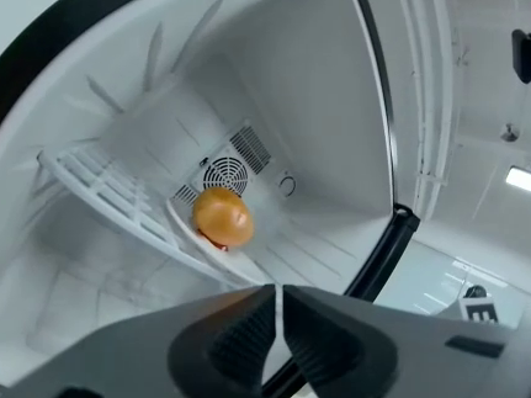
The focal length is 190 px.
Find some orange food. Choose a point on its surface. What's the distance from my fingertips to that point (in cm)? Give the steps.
Where the fingertips would meet: pixel (294, 280), depth ≈ 11.0 cm
Orange food: pixel (223, 217), depth ≈ 19.1 cm
Ahead = object depth - fingertip depth = 19.1 - 11.0 = 8.1 cm
Right of the fingertips ≈ -7.0 cm
Down from the fingertips ≈ -3.0 cm
Straight-line distance = √(ahead² + right² + down²) = √(8.1² + (-7.0)² + (-3.0)²) = 11.1 cm
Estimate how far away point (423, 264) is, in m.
1.916
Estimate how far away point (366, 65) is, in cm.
14.5
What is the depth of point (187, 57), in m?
0.165
